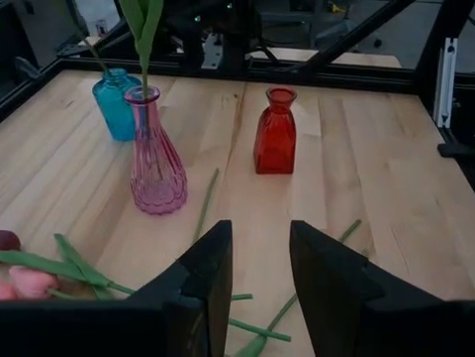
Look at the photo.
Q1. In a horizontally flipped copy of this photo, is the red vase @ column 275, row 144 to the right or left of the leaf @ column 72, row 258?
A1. left

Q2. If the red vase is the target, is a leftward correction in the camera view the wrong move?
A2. yes

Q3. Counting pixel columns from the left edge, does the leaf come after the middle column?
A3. no

